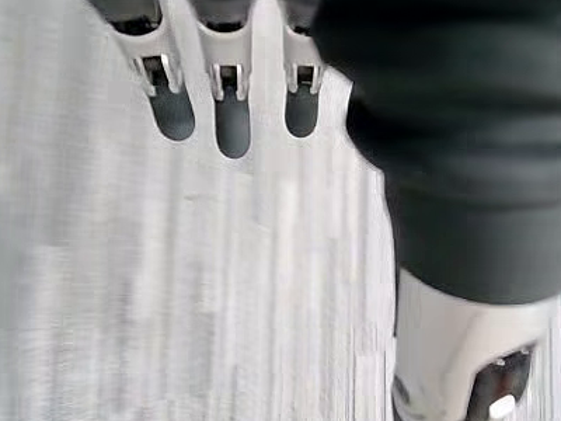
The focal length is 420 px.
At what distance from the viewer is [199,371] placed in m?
0.680

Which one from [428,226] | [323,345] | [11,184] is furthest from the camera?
[323,345]

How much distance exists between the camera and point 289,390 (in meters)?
0.792

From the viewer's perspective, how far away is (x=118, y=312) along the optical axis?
606 millimetres

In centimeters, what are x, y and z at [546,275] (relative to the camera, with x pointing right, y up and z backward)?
(4.0, -1.0, -6.3)

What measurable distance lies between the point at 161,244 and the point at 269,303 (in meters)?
0.234

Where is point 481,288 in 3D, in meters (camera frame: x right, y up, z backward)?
(0.032, -0.012, -0.066)

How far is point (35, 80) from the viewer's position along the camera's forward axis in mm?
556

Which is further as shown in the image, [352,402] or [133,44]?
[352,402]

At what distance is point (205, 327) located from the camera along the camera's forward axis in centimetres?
69.0

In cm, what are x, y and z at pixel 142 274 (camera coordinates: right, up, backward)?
(-20.1, -9.3, -62.9)

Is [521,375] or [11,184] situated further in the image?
[11,184]

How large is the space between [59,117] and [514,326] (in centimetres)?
61.2

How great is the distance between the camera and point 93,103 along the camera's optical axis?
59.7cm

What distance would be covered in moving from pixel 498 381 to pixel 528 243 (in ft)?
0.122

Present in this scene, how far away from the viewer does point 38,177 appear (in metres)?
0.552

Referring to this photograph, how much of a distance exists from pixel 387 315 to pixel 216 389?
458 mm

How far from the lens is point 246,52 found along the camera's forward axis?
166mm

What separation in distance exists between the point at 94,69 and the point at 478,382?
63.6 centimetres

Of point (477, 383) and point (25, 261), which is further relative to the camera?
point (25, 261)

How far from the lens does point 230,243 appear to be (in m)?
0.728

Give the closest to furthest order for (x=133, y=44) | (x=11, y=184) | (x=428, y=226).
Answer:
1. (x=428, y=226)
2. (x=133, y=44)
3. (x=11, y=184)

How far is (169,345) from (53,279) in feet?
0.626
